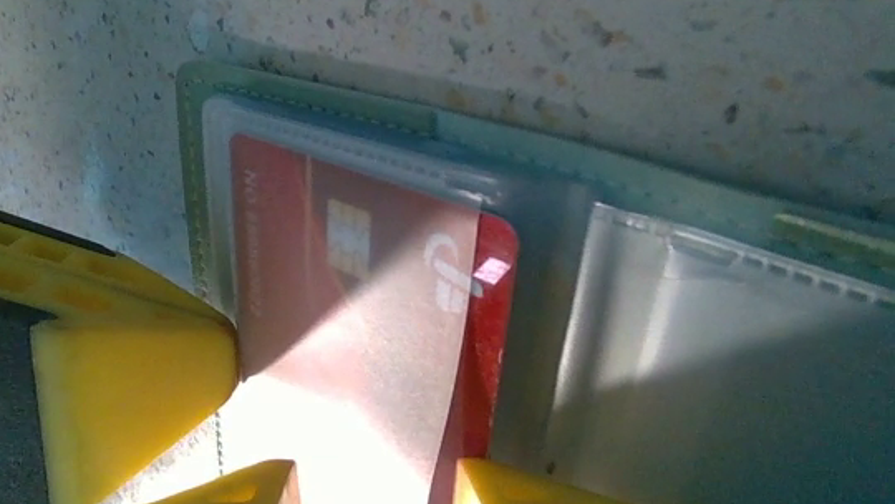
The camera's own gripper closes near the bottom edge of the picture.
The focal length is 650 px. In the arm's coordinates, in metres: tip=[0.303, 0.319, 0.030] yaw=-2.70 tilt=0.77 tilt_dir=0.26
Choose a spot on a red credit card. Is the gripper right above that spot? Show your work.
Red credit card: pixel (367, 276)
Where the gripper would land: (428, 454)
Gap right in the image ≈ -0.011 m
Gap up in the image ≈ 0.027 m
Image right, in the arm's axes = (cos(yaw), sin(yaw)) = (cos(-2.70), sin(-2.70)) = (-0.904, -0.427)
Image up, in the arm's axes = (-sin(yaw), cos(yaw)) = (0.427, -0.904)
Move = gap right * image right + gap up * image up = -0.011 * (-0.904, -0.427) + 0.027 * (0.427, -0.904) = (0.021, -0.020) m
New position = tip + move = (0.303, 0.319) + (0.021, -0.020) = (0.324, 0.299) m
Length of the move = sqrt(0.021^2 + (-0.020)^2) = 0.029 m
Lined up (within 0.02 m)? 0.029 >= 0.02, so no
